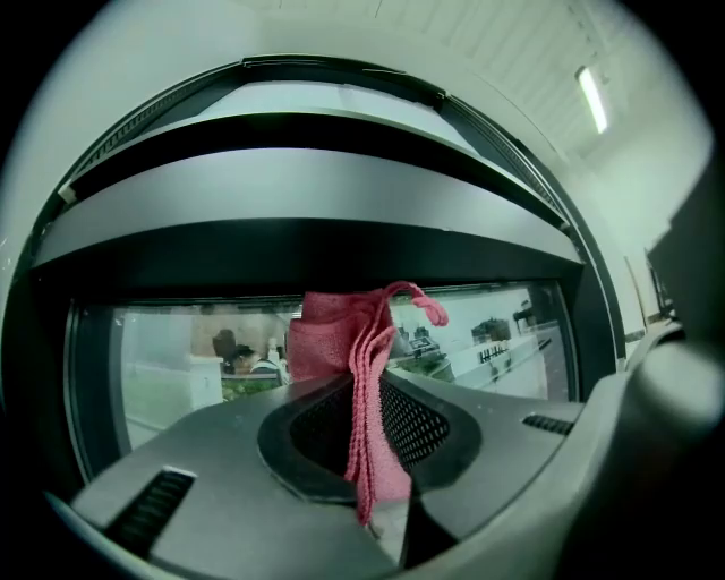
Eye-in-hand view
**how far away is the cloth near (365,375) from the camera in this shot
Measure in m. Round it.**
0.10 m

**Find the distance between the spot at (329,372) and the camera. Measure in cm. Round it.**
10 cm

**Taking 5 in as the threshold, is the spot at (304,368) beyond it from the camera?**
no

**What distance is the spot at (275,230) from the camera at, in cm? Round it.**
7 cm

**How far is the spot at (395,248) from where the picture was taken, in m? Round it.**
0.10 m

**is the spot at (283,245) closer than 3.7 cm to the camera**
no

